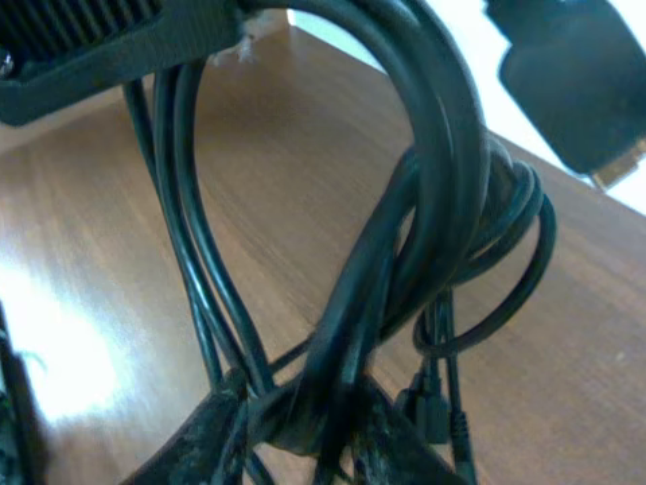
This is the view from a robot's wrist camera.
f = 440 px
estimated depth of the spot at 596,433 (centimetres) = 41.4
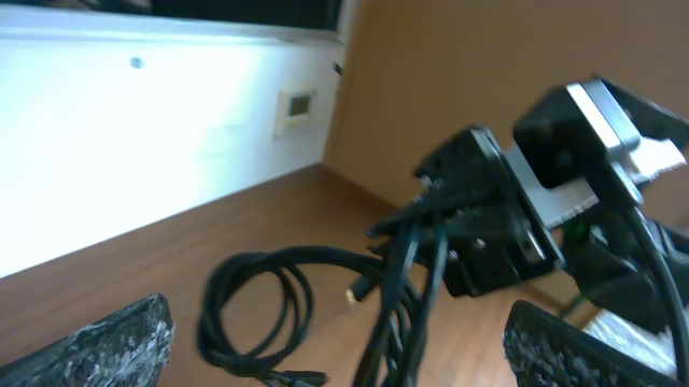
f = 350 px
estimated depth of the spot at 194,368 (centimetres) = 50.8
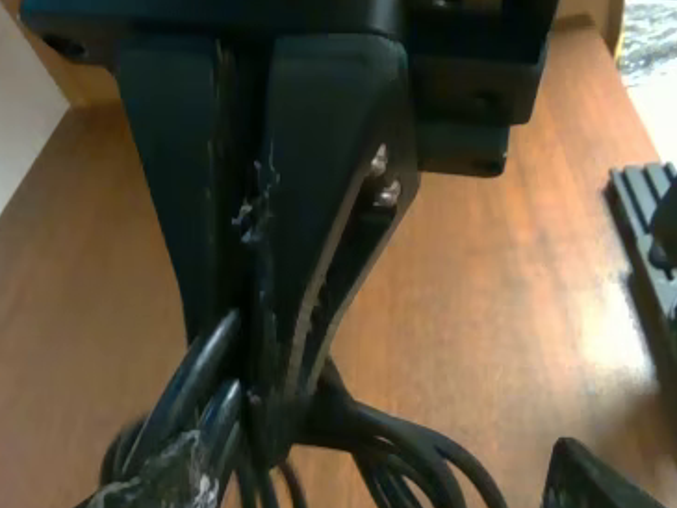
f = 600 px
estimated depth of the spot at 318,349 (centimetres) = 12.3
